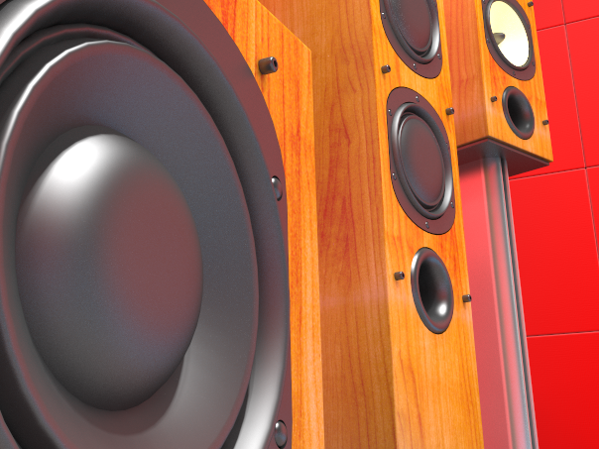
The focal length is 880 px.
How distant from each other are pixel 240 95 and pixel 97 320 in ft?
0.59

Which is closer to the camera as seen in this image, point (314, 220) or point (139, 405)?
point (139, 405)

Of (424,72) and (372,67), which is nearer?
(372,67)

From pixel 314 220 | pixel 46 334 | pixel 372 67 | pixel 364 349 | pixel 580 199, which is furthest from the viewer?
pixel 580 199

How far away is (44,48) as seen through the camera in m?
0.34

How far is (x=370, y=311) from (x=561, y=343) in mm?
1877

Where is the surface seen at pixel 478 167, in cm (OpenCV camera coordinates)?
(32, -10, 161)

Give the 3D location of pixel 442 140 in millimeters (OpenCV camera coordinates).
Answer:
(183, -108, 1137)

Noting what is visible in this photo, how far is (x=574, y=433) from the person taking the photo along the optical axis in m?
2.62

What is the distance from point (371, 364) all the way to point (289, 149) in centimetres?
47

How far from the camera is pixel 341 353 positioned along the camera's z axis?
978 millimetres

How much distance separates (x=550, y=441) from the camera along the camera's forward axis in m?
2.64

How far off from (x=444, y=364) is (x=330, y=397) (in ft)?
0.48

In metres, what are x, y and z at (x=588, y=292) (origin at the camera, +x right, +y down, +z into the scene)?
(0.85, 0.20, 2.69)

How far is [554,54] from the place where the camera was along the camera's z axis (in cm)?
291

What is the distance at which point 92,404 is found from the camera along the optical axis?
0.36 meters

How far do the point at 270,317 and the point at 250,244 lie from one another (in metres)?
0.04

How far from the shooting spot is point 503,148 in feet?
5.13

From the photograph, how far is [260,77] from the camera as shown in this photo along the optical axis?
51cm

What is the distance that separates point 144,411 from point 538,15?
111 inches

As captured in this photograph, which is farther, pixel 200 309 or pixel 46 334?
pixel 200 309

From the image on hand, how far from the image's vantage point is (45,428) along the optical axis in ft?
1.00

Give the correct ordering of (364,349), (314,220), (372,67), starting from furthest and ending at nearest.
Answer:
(372,67), (364,349), (314,220)
